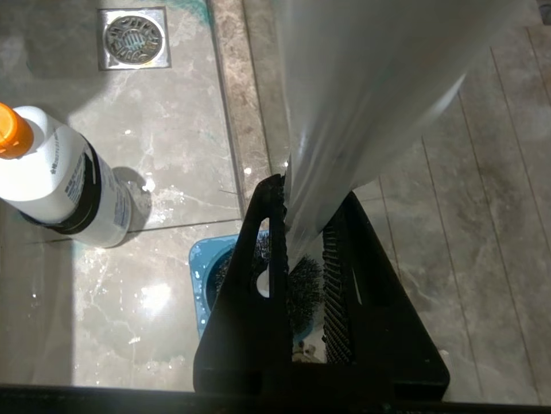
- does the spot at column 503, row 201 sit closer to the lens than the spot at column 154, row 310 does
Write 1 for yes and 0 for no.
= 0
- How far does the spot at column 211, row 245 lie from the point of view of this shot (centimetres)? Digits only.
= 31.4
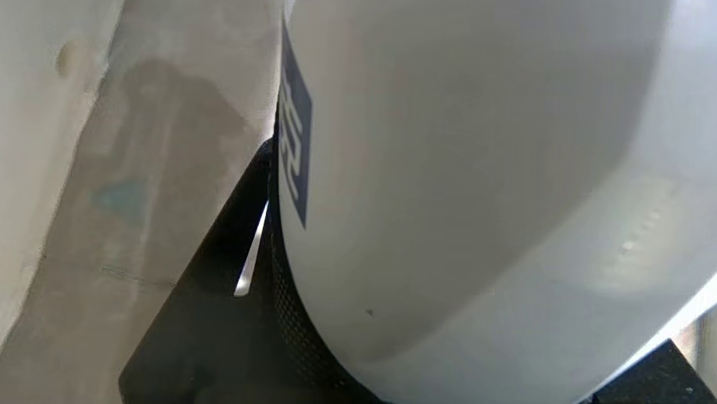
- How far does the spot at column 65, row 196 lie from the point of view of this shot (centimetres)? Digits only.
= 25.5
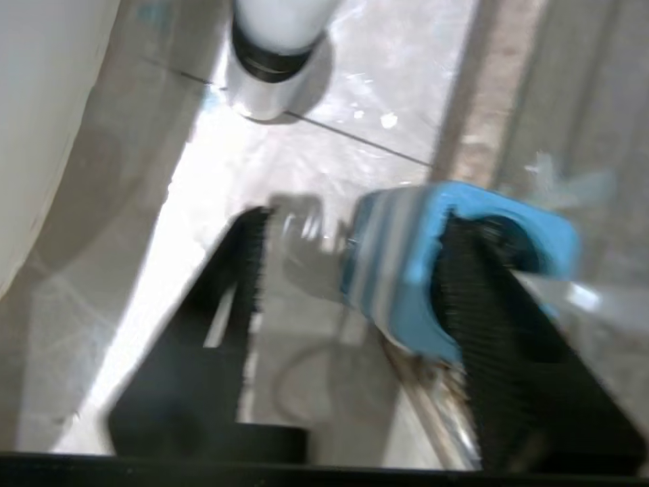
- How far does the spot at column 141, row 168 lie from the point of view of this shot (centimetres)? Digits only.
= 36.9
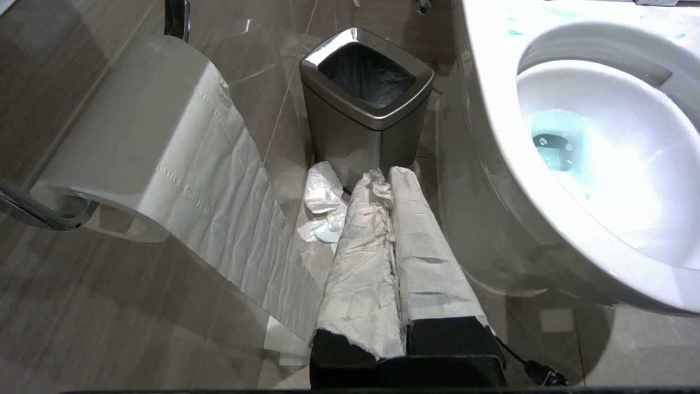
- How far does the spot at column 256, row 31 lie from the point of view of this shot (centimetres)? Digits only.
= 50.7
